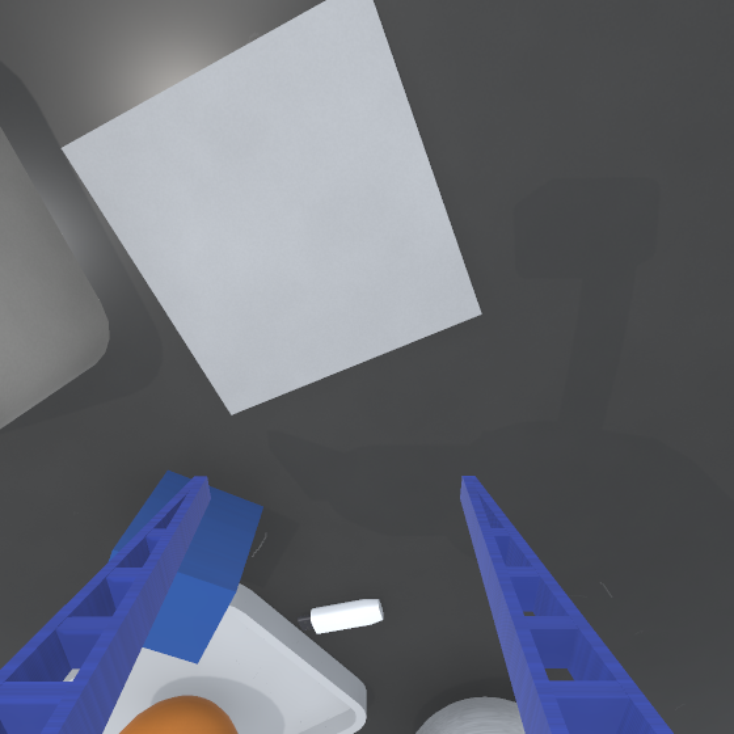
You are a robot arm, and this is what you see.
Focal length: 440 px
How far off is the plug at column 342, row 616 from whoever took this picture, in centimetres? 20.3 cm
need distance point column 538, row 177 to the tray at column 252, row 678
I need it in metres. 0.263 m
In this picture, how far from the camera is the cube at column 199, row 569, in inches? 5.9 in
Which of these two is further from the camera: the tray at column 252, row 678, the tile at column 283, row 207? the tray
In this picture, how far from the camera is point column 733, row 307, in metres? 0.152 m
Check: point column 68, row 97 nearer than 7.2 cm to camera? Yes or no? no
